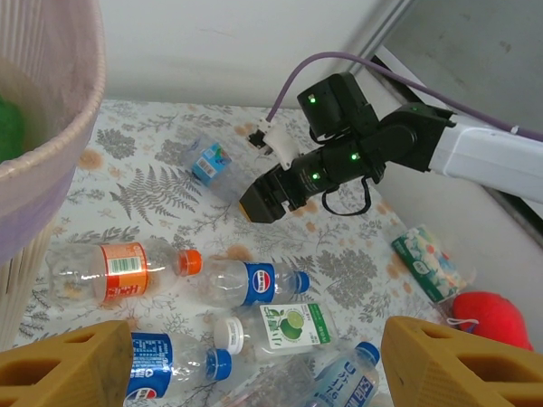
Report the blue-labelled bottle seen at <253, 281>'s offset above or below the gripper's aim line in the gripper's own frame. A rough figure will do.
19 centimeters down
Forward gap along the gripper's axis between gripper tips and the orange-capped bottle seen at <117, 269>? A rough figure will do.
22 centimeters
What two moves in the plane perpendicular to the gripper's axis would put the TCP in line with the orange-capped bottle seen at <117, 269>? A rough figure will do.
13 centimeters left; 14 centimeters down
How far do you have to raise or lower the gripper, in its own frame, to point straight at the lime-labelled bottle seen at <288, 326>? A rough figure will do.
24 centimeters down
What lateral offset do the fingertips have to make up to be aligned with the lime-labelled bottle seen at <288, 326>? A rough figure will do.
4 centimeters right
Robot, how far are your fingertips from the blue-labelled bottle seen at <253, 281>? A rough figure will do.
34 centimeters
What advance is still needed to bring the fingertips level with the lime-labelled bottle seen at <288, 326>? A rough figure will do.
25 centimeters
